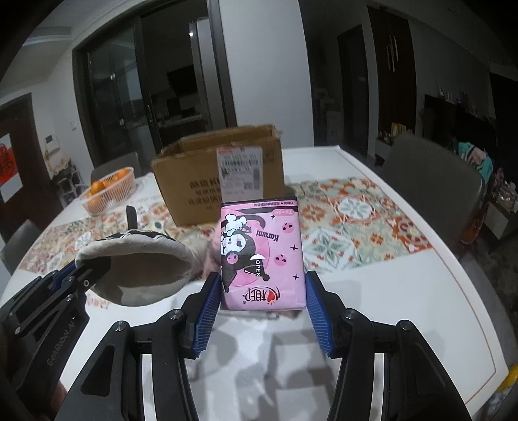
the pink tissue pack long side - 6.7cm
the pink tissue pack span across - 4.8cm
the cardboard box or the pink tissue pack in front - the pink tissue pack
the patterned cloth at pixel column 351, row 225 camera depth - 33.2cm
